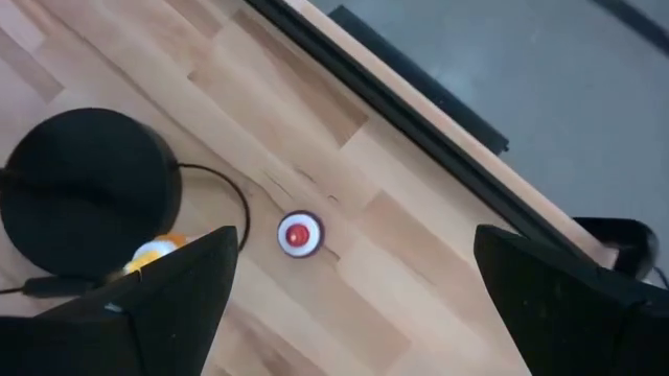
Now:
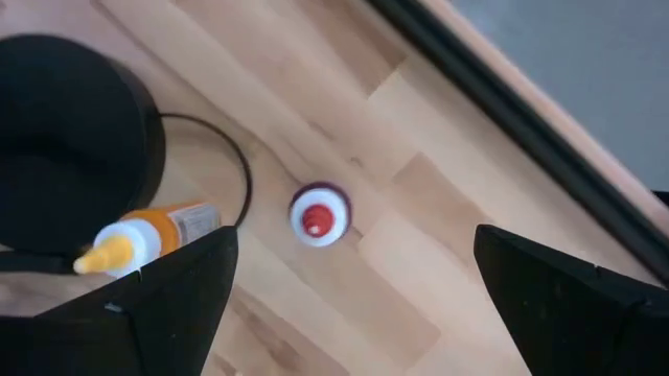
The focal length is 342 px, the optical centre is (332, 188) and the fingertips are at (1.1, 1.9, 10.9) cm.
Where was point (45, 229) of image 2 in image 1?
[82, 257]
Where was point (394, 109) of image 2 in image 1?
[361, 157]
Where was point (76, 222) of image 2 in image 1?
[108, 251]
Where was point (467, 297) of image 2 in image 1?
[430, 309]
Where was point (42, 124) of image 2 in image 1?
[86, 173]
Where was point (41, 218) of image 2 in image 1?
[79, 249]
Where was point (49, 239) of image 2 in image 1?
[85, 266]
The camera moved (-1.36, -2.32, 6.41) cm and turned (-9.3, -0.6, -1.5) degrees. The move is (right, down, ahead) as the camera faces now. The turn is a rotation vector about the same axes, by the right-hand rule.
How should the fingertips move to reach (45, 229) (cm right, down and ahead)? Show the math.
Same point in image 1: (82, 257)
Lens distortion: small
With the camera's turn undone = (82, 257) rotated by (9.3, 0.6, 1.5) degrees = (91, 194)
Shift in x = 91 - 45 = 46 px
Pixels from centre = 91 - 332 = -241 px
Depth = (focal length * move right - pixels from centre * move ahead) / shift = (342 * (-1.36) - (-241) * 6.41) / 46 = (-465.12 - (-1544.81)) / 46 = 1079.69 / 46 = 23.5 cm
Right of the camera: about -20.1 cm
Down from the camera: about 2.9 cm
From the fingertips = (right, down, depth) - fingertips = (-20.1, 2.9, 23.5) - (1.1, 1.9, 10.9) = (-21.2, 1.0, 12.6) cm
Would the fingertips close on that exact spot? no
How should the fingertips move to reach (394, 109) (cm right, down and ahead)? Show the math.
Same point in image 1: (361, 157)
Lens distortion: small
With the camera's turn undone = (361, 157) rotated by (9.3, 0.6, 1.5) degrees = (367, 100)
Shift in x = 367 - 394 = -27 px
Pixels from centre = 367 - 332 = 35 px
Depth = (focal length * move right - pixels from centre * move ahead) / shift = (342 * (-1.36) - 35 * 6.41) / (-27) = (-465.12 - 224.35) / (-27) = -689.47 / (-27) = 25.5 cm
Right of the camera = (x - centre x) * depth / focal length = (394 - 332) * 25.5 / 342 = 4.6 cm
Down from the camera = (y - centre y) * depth / focal length = (109 - 188) * 25.5 / 342 = -5.9 cm
From the fingertips = (right, down, depth) - fingertips = (4.6, -5.9, 25.5) - (1.1, 1.9, 10.9) = (3.5, -7.8, 14.6) cm
Would the fingertips close on that exact spot? no
